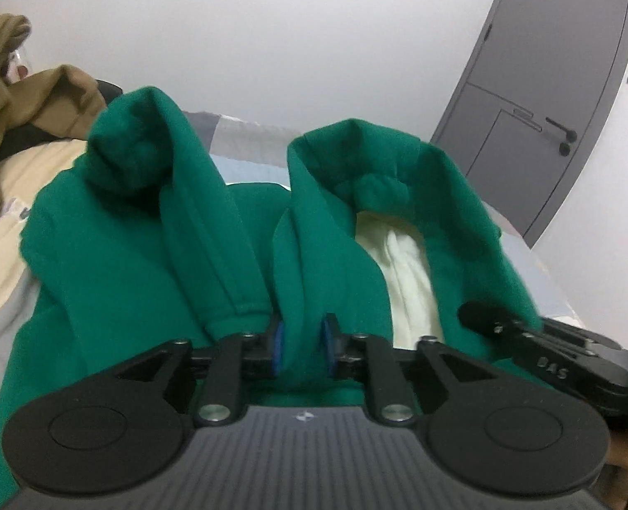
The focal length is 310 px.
(1) Can you measure the green garment at (141, 254) to the grey panelled door at (543, 113)?
[A] 68.2 cm
[B] 31.8 cm
[C] 145.9 cm
Solution: C
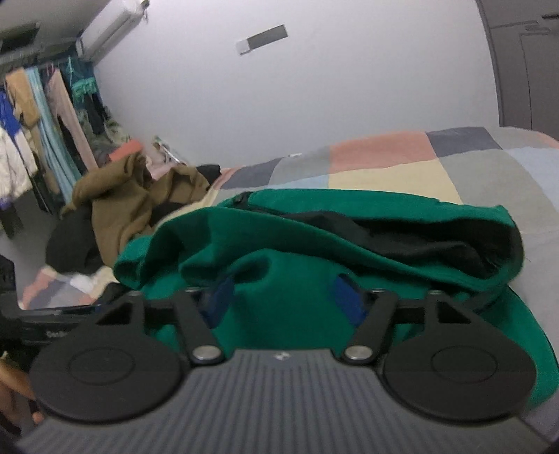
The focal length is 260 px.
(2) Can you measure the spot at pixel (213, 135) to the spot at pixel (238, 107)?
[A] 15.7 cm
[B] 30.4 cm
Solution: B
